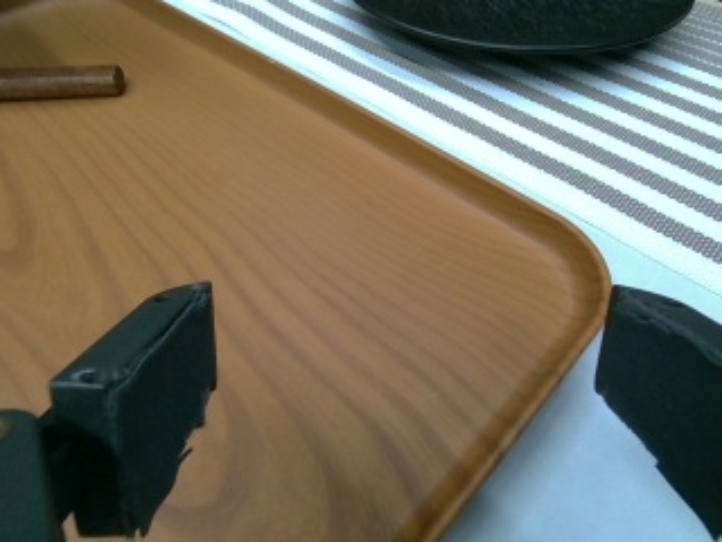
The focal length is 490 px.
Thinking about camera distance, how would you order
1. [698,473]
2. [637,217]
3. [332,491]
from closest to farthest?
1. [698,473]
2. [332,491]
3. [637,217]

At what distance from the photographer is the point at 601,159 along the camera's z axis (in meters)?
0.22

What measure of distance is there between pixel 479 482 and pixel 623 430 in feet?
0.17

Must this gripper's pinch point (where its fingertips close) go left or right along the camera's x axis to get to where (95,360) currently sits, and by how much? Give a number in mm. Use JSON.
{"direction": "left", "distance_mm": 43}

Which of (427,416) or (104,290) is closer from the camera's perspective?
(427,416)

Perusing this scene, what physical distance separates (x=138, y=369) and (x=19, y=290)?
138mm

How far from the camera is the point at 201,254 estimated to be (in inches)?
7.06

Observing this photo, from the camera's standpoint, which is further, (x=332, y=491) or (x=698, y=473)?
(x=332, y=491)

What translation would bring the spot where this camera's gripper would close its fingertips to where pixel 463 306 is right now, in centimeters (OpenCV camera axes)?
(2.6, 0.5, 5.3)

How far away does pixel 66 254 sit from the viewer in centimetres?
17.9

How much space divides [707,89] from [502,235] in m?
0.17

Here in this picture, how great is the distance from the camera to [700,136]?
0.761 ft

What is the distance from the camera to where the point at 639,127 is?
23.6cm

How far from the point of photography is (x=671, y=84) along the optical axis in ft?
0.85

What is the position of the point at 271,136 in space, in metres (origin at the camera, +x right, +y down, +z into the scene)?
(-0.041, -0.061, 0.223)

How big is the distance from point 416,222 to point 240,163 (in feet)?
0.27

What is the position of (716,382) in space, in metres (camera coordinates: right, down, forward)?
(0.050, 0.016, 0.069)

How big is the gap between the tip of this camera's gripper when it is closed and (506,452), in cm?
5.3

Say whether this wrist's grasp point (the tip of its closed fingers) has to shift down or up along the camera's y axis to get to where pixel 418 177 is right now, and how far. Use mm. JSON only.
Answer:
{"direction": "up", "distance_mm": 46}

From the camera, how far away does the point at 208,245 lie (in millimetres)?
182

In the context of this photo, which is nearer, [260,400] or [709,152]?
[260,400]

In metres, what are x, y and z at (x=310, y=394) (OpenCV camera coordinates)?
(-0.015, 0.036, 0.146)

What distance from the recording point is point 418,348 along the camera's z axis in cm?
15.5

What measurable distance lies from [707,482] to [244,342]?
4.82 inches

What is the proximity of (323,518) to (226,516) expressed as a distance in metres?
0.03

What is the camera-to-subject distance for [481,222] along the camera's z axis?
189mm

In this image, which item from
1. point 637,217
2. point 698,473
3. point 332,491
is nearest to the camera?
point 698,473
